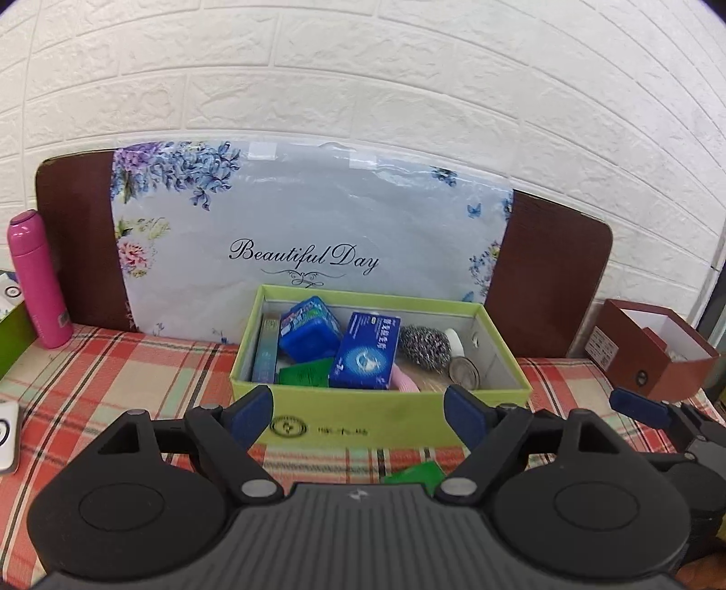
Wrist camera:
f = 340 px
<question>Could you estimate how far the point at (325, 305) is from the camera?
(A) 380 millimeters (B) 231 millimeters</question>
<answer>A</answer>
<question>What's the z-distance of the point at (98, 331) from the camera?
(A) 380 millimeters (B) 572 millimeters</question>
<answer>A</answer>
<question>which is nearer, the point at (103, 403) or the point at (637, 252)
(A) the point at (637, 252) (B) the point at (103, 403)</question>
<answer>B</answer>
